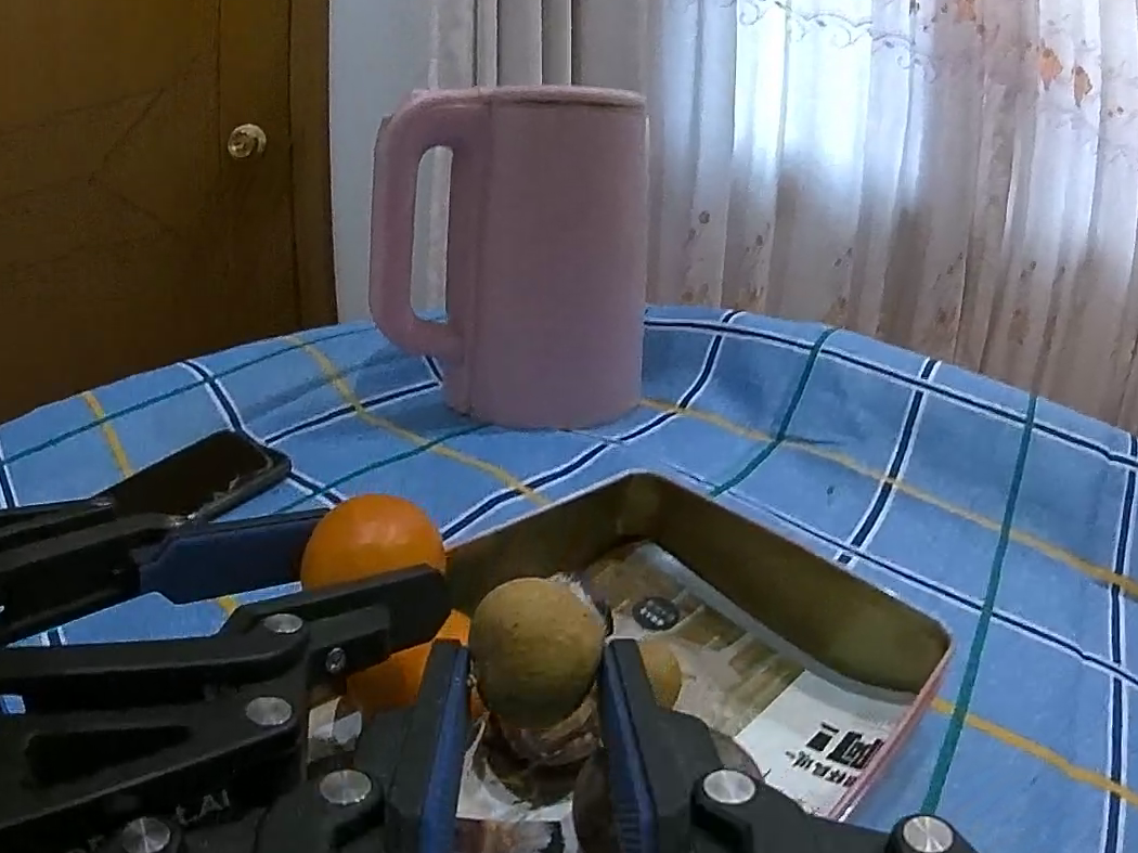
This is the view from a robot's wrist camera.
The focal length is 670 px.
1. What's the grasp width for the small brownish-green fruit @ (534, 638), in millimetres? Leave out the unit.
23
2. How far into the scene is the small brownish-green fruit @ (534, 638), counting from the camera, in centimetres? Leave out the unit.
11.0
